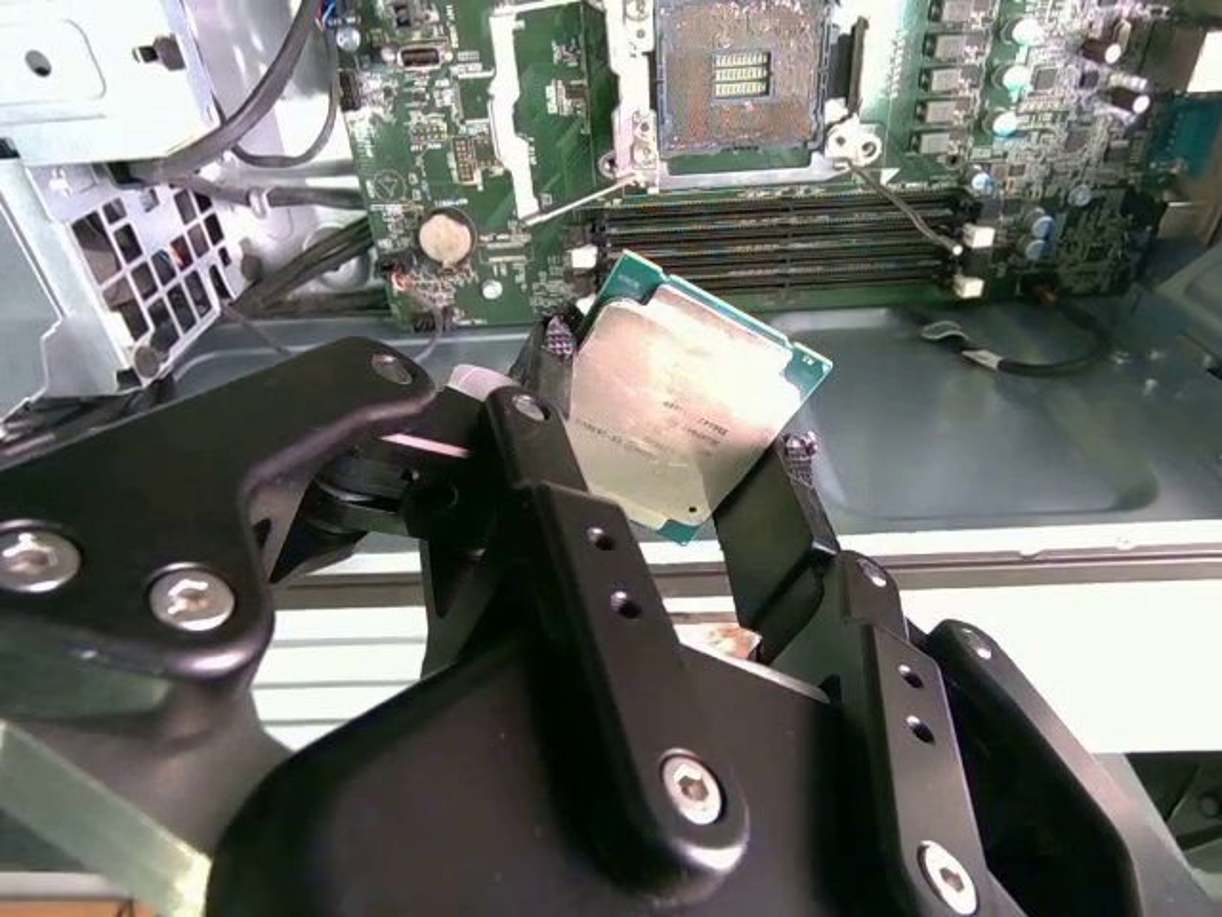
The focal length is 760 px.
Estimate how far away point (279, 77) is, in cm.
21.9
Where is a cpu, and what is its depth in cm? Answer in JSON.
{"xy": [678, 402], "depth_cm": 14.7}
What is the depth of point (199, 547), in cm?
6.7
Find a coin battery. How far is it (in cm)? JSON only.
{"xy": [443, 234], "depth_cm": 29.2}
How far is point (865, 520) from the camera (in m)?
0.209
